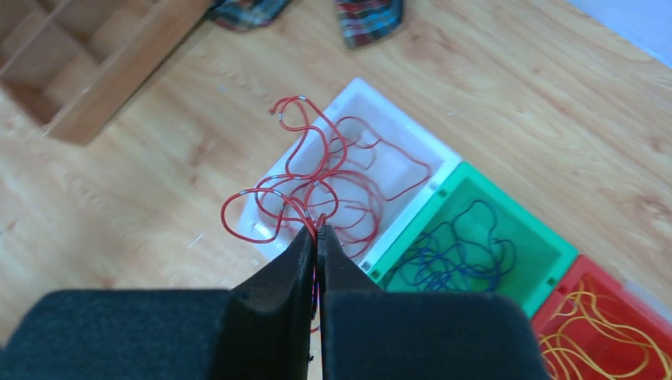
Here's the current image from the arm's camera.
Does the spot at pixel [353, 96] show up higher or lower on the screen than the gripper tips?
higher

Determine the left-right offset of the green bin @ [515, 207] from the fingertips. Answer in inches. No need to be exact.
right by 6 inches

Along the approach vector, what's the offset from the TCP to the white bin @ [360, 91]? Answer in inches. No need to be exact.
approx. 7 inches

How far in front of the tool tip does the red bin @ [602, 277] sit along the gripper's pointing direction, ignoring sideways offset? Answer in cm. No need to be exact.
approx. 4 centimetres

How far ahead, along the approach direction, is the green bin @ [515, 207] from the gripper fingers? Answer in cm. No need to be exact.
approx. 9 centimetres

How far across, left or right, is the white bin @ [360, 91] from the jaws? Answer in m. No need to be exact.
right by 0.03 metres

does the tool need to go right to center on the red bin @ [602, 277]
yes

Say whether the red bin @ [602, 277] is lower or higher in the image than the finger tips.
lower

